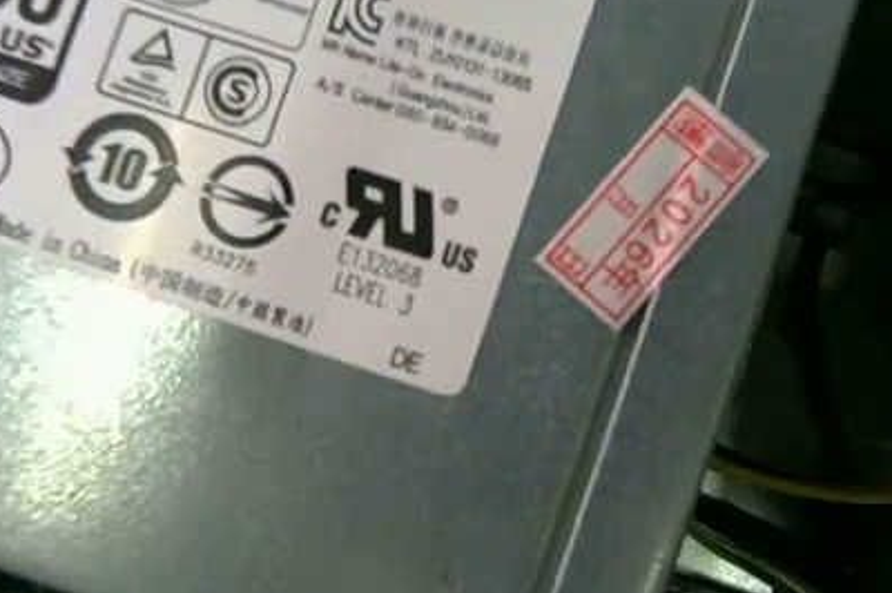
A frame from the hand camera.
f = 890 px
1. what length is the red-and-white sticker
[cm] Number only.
1.5
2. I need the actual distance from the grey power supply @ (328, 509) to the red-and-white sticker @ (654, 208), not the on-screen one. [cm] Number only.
2.8
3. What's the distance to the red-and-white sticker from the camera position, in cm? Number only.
5.6
